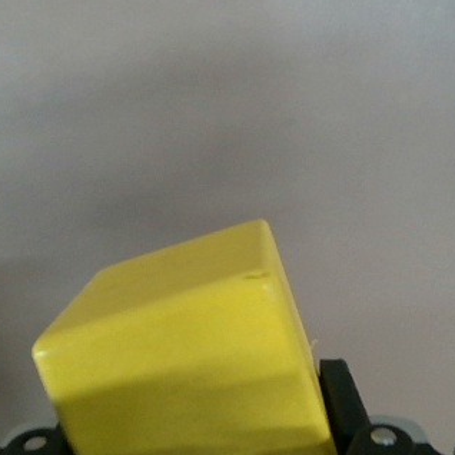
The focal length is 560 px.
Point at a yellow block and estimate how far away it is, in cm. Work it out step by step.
Pixel: (178, 374)
Edges: (65, 428), (308, 347)
Apparent size = sqrt((308 - 65)^2 + (428 - 347)^2) = 256 px
Real size: about 5.0 cm
Distance from the camera = focal length * real size / apparent size = 560 * 5.0 / 256 = 10.9 cm
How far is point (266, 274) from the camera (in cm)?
10.4
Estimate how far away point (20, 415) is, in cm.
44.3
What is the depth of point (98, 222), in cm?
39.3
